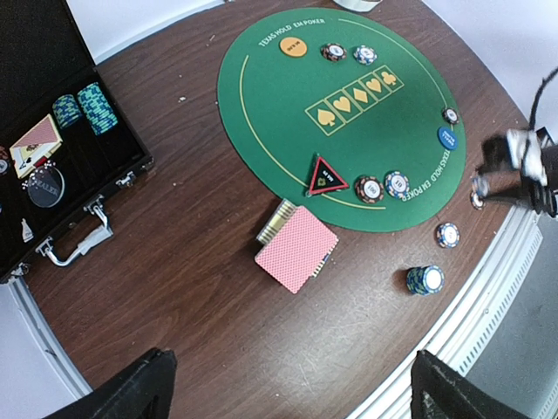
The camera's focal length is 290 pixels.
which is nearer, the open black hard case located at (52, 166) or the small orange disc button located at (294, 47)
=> The open black hard case sits closer.
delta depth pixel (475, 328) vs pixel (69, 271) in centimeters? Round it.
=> My estimate is 10 cm.
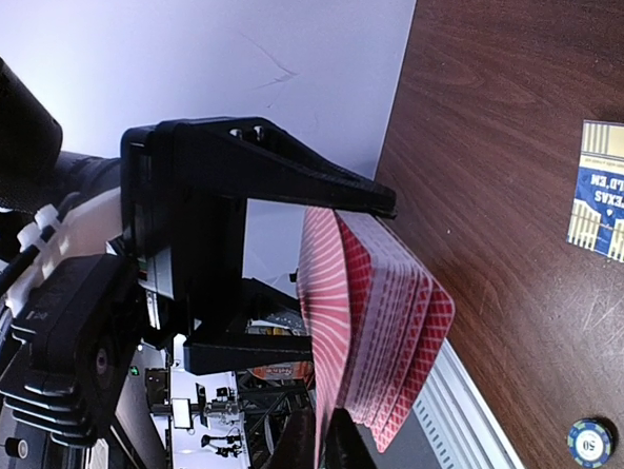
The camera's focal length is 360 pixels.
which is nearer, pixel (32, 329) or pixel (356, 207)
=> Pixel (32, 329) sits closer.
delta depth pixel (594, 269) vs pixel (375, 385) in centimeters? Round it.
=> My estimate is 11 cm.
